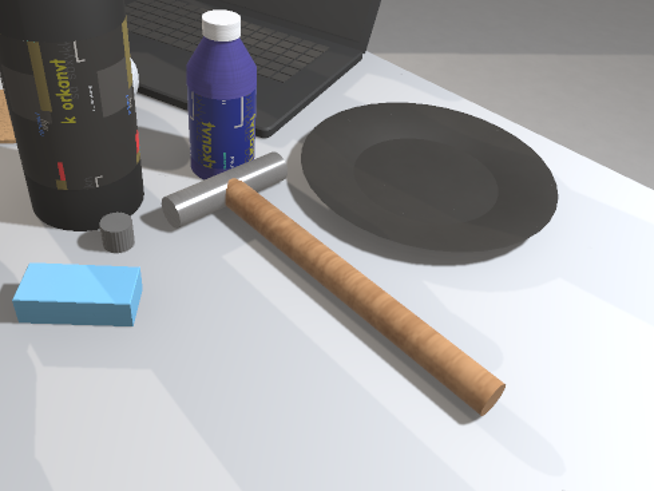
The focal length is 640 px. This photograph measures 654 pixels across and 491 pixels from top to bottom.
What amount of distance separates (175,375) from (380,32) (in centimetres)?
233.5

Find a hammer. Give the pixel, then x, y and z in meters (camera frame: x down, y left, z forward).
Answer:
[333,274], at (0.021, -0.005, 0.457)

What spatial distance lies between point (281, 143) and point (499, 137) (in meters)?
0.217

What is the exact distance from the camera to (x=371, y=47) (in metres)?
2.414

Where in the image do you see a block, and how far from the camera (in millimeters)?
(78, 295), 419 millimeters

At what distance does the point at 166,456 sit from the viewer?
36.6 centimetres

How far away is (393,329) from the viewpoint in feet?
1.404

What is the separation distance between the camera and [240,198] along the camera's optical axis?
1.678ft

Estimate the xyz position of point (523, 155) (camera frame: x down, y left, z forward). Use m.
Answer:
(-0.087, -0.189, 0.616)

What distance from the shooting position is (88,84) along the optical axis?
424 mm

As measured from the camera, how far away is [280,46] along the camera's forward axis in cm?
75.3

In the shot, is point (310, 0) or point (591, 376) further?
point (310, 0)

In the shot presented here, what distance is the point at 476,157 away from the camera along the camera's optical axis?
0.625m

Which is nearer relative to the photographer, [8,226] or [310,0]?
[8,226]

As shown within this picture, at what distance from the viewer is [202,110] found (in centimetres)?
51.7

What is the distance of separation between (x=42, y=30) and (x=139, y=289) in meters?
0.179

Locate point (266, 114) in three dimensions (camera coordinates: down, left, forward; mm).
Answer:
(-131, 60, 634)
